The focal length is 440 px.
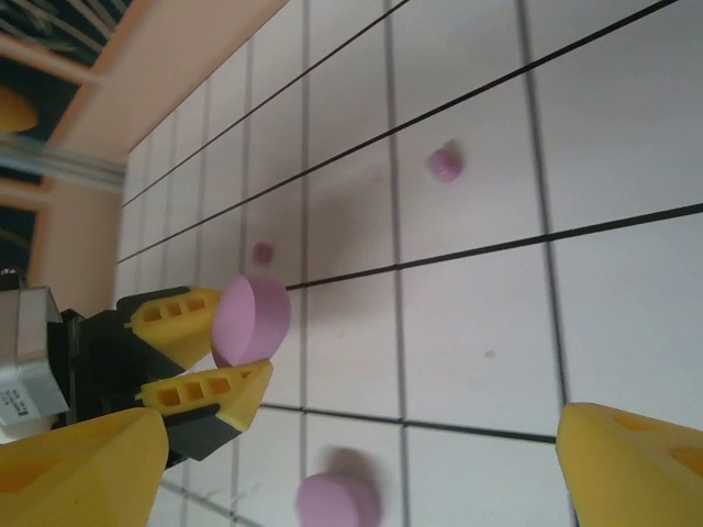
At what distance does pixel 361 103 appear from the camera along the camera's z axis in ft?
1.117

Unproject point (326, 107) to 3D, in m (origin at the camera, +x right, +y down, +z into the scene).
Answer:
(-0.021, -0.139, 0.373)

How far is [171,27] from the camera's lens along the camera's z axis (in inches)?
19.17

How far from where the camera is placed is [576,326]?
20.9 centimetres

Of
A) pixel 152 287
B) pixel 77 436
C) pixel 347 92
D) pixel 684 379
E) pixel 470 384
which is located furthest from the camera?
pixel 152 287

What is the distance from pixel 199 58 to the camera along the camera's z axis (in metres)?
0.537

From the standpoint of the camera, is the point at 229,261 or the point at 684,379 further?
the point at 229,261

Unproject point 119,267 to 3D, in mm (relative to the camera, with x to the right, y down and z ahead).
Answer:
(-389, -1, 723)

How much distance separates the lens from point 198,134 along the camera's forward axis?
561mm

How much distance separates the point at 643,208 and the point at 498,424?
0.128 m

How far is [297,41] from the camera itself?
0.419 m

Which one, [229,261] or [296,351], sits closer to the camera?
[296,351]

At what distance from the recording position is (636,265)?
0.636 feet

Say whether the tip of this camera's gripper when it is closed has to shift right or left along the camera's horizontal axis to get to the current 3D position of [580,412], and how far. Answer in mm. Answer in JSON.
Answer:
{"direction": "right", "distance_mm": 43}

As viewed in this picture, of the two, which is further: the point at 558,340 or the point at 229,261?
the point at 229,261

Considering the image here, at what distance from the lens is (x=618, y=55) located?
21.1cm

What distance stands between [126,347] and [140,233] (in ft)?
1.608

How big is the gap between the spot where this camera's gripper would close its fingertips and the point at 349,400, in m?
0.223

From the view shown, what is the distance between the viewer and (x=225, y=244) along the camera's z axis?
46.7 centimetres

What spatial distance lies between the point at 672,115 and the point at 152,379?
11.81 inches

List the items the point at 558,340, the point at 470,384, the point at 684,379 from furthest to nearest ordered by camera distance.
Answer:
the point at 470,384
the point at 558,340
the point at 684,379

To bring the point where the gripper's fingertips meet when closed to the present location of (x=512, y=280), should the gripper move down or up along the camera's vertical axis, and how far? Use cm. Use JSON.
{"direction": "up", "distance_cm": 2.8}

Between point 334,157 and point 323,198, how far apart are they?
3.4 centimetres

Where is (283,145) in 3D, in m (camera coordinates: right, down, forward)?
(-0.064, -0.117, 0.413)

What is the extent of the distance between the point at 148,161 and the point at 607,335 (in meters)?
0.685

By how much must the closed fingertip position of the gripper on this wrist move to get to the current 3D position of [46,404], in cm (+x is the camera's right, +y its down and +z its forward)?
(-12.1, 1.9, 7.5)

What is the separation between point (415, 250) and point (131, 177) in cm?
63.5
